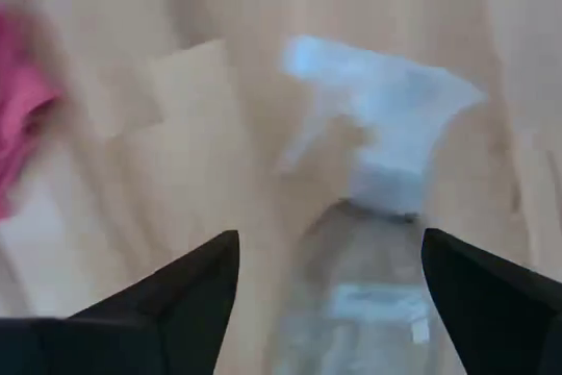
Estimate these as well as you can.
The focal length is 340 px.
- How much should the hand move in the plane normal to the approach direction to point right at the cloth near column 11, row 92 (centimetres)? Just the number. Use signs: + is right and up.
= [-16.4, 4.2]
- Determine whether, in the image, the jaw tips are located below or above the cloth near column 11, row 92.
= below
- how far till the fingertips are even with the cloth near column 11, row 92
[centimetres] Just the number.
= 8.7
